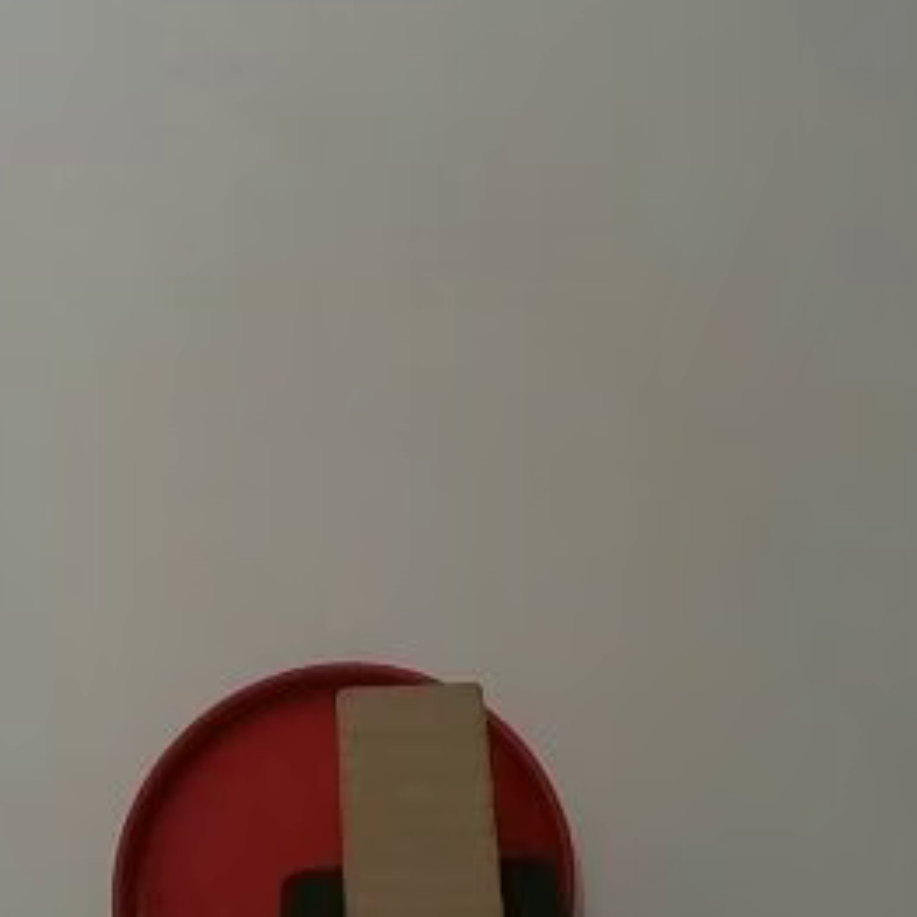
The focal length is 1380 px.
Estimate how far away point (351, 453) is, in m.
0.23
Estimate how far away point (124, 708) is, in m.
0.21
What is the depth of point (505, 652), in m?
0.21
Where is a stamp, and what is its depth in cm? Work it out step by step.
Position in the image: (414, 890)
Opposite edges: (344, 904), (501, 895)
Size in pixels = √((501 − 344)² + (904 − 895)²) = 157 px
Real size ≈ 1.8 cm
Depth = focal length × real size / size in pixels = 1380 × 1.8 / 157 = 15.8 cm
